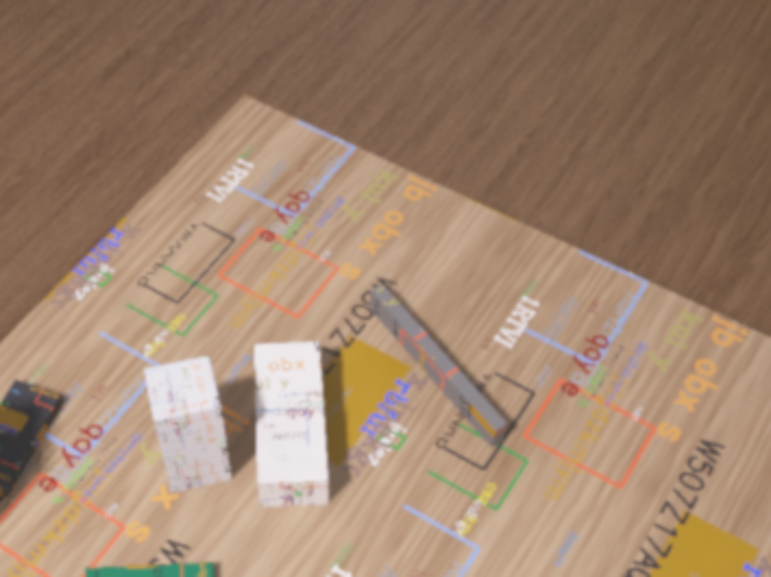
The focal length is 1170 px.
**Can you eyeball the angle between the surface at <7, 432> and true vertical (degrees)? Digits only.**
90

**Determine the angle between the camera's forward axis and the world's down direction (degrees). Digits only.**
38

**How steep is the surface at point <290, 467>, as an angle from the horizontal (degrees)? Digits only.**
0

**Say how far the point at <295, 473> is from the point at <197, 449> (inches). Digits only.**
2.6

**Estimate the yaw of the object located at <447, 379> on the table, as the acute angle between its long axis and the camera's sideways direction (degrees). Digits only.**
54

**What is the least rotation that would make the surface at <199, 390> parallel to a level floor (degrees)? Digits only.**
0

